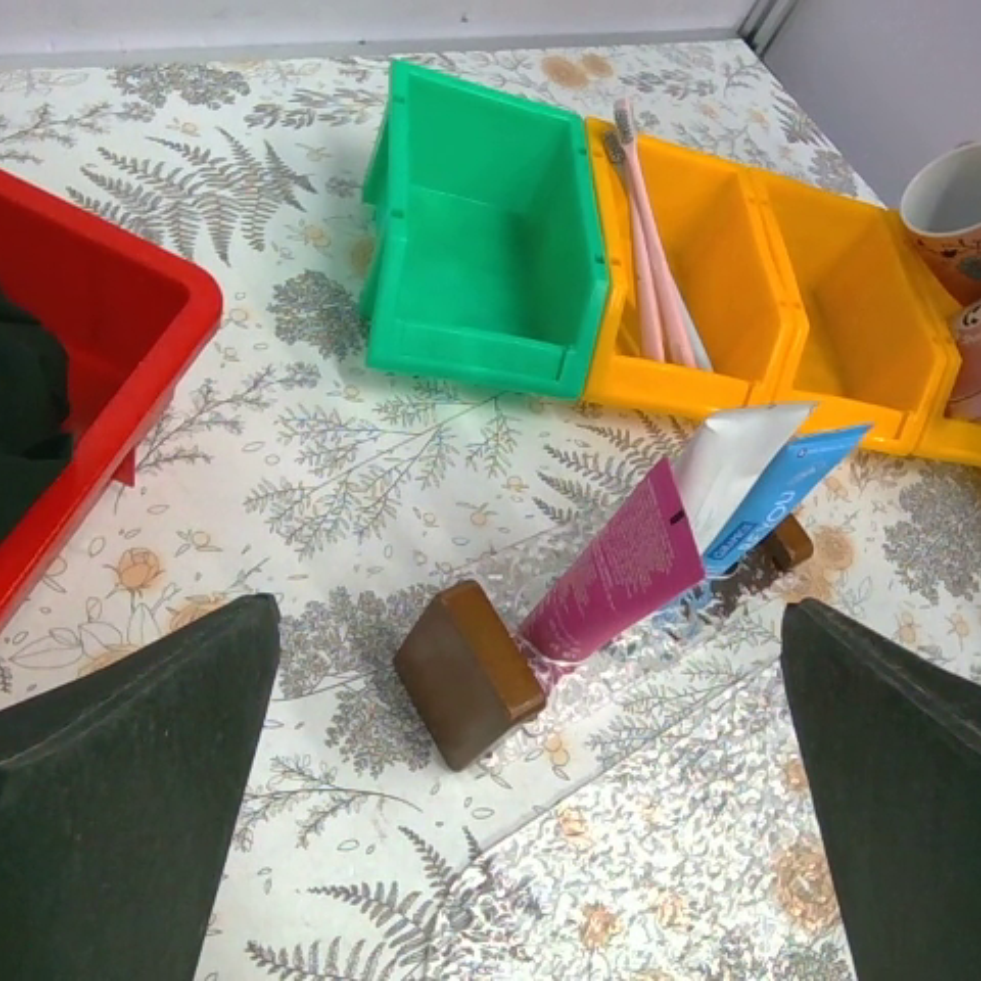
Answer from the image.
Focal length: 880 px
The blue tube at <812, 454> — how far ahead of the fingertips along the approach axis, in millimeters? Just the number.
157

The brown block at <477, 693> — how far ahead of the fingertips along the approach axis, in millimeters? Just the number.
80

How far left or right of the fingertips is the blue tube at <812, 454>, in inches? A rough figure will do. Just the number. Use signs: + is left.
-4

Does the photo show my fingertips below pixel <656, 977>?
no

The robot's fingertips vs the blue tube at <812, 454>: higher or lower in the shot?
lower

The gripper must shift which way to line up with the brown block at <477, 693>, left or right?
left

